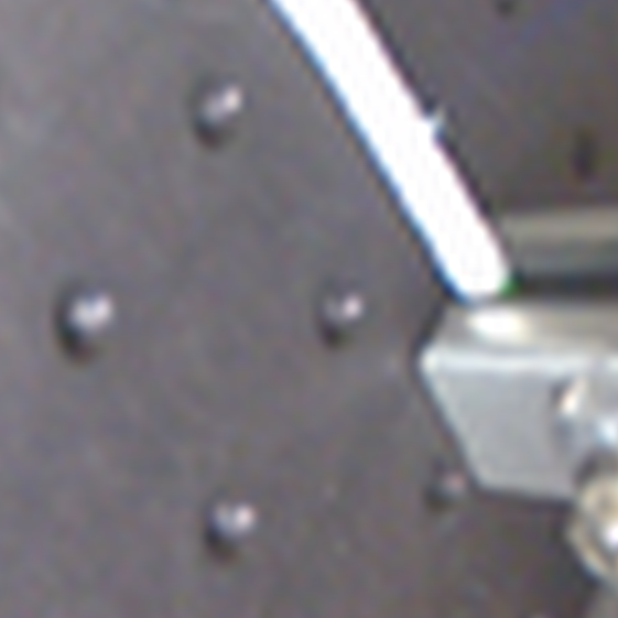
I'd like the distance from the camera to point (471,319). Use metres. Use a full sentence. Seen from the camera, point (471,319) lies at a depth of 0.136 metres.
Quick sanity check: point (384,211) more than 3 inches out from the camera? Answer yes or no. Yes.
